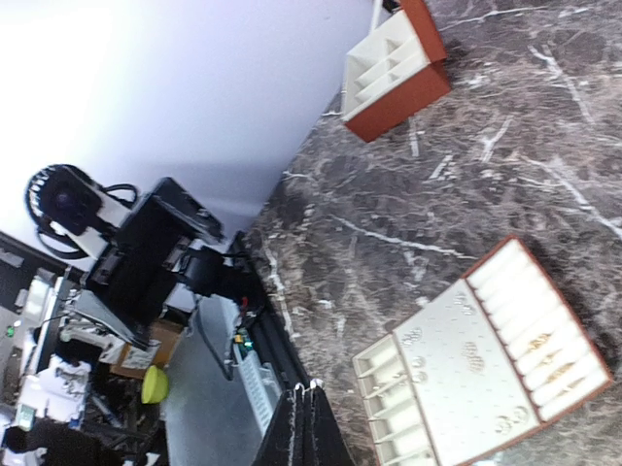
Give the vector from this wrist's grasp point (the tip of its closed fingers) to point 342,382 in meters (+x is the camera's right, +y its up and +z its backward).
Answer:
(0.048, -0.124, -0.274)

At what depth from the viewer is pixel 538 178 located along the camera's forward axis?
0.267 meters

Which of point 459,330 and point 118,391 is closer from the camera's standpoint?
point 459,330

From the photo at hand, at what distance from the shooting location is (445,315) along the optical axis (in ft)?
0.906

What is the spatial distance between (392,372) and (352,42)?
0.761 meters

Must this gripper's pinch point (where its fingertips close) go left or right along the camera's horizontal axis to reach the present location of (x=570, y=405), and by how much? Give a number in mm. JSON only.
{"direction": "right", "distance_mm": 185}

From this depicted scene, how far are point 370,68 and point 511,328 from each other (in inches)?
21.87

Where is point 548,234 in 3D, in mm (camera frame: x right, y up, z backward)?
(220, -1, -241)

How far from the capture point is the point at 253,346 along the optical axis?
1.823 feet

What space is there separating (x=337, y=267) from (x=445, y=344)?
223 millimetres

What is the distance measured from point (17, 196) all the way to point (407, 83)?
0.853 metres

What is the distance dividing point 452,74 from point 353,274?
1.093 ft

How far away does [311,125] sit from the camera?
793mm

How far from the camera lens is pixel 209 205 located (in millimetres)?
781

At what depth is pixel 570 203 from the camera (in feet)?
0.758

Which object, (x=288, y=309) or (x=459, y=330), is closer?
(x=459, y=330)

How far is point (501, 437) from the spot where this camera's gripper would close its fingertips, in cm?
20.0

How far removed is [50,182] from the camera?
0.178 m

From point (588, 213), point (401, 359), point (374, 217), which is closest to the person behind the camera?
point (588, 213)

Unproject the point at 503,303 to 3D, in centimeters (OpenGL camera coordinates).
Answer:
(16.6, -5.7, -23.6)

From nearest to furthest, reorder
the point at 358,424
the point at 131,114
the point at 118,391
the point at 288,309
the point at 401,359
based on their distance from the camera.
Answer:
the point at 401,359, the point at 358,424, the point at 288,309, the point at 131,114, the point at 118,391

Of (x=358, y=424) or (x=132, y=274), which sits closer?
(x=132, y=274)

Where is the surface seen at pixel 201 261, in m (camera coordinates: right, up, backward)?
(-0.177, -0.049, -0.568)

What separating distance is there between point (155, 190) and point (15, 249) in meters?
0.728

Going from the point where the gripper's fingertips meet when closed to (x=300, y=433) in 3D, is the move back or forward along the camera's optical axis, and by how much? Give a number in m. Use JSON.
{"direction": "back", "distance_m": 0.020}

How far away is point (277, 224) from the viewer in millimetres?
679

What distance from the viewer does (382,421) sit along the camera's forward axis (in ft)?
0.924
